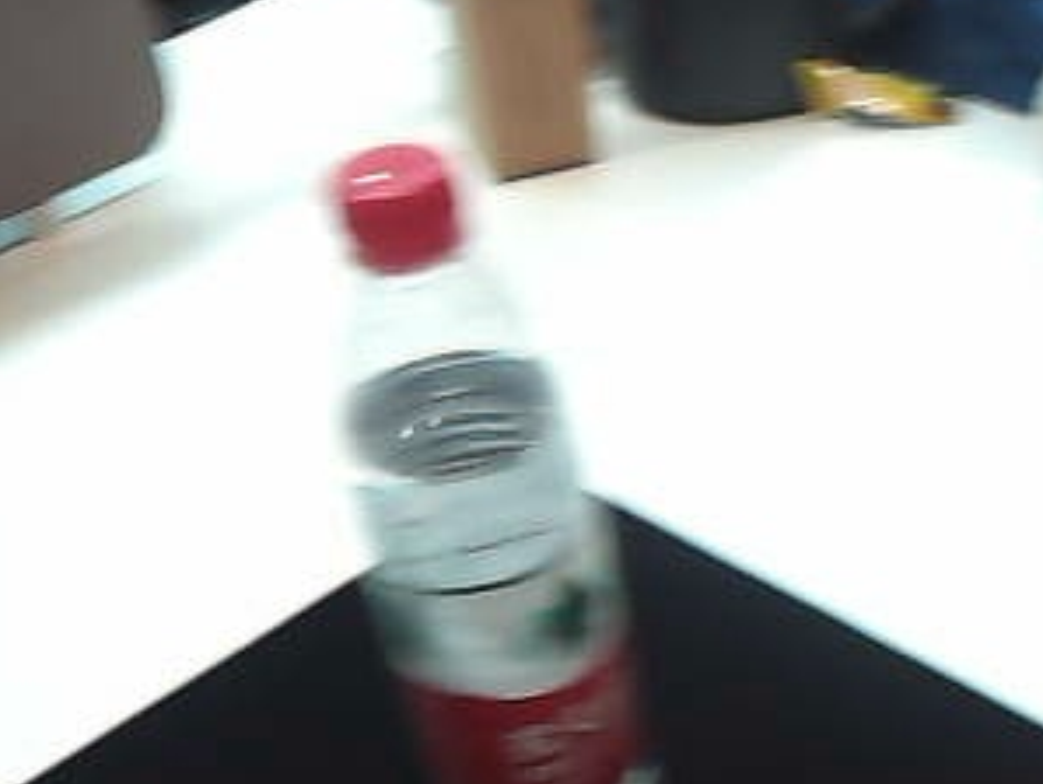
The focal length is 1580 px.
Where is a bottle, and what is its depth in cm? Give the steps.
Pixel: (491, 589)
Edge pixels: (371, 544), (598, 501)
Apparent size = sqrt((598 - 371)**2 + (544 - 501)**2) = 231 px
Actual size ~ 5.9 cm
Depth = focal length * actual size / apparent size = 1580 * 5.9 / 231 = 40.4 cm
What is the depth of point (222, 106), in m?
1.03
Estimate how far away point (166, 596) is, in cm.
61.4
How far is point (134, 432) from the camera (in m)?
0.72
